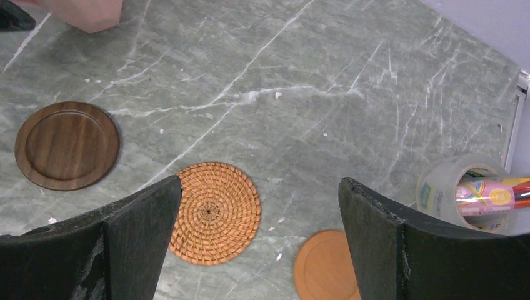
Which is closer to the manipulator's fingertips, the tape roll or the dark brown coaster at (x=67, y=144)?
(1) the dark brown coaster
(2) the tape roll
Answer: (1) the dark brown coaster
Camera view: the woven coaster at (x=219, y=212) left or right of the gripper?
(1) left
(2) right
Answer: (1) left
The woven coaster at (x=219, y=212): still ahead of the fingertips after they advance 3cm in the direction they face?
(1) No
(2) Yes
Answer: (2) Yes
